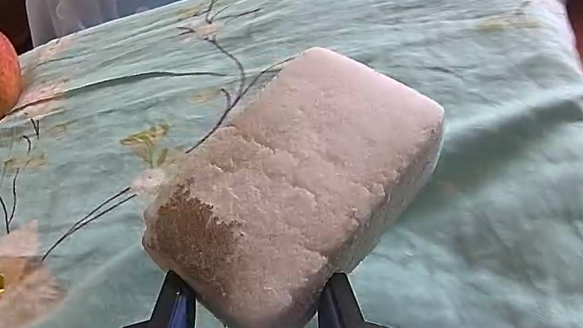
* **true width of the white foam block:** 5.0 centimetres
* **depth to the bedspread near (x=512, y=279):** 13.9 centimetres
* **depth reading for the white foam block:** 11.6 centimetres
